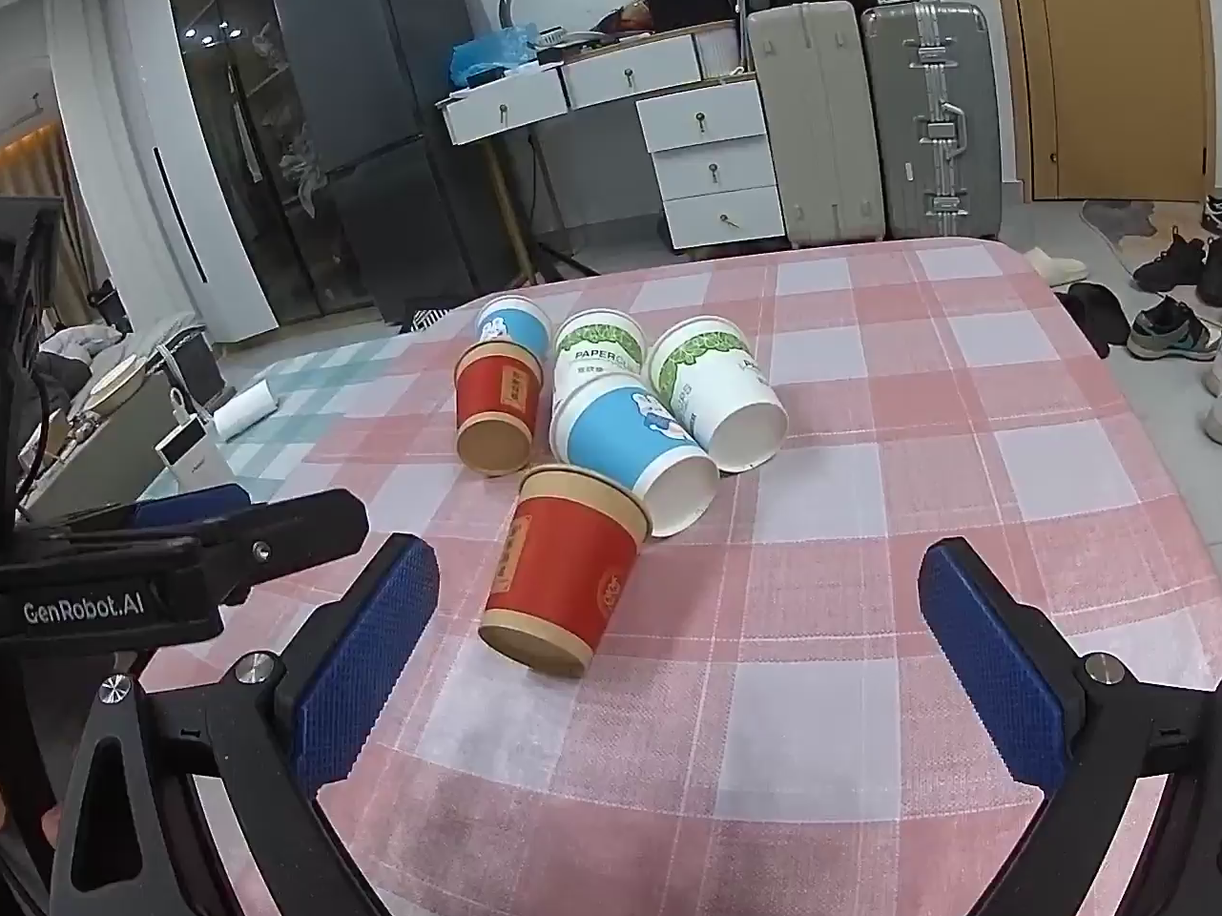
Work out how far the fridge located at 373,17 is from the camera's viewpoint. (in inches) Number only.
56.8
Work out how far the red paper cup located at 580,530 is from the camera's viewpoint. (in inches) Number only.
10.2
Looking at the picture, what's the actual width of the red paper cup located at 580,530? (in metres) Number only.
0.058
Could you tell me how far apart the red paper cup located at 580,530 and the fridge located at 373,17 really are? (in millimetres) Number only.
1949
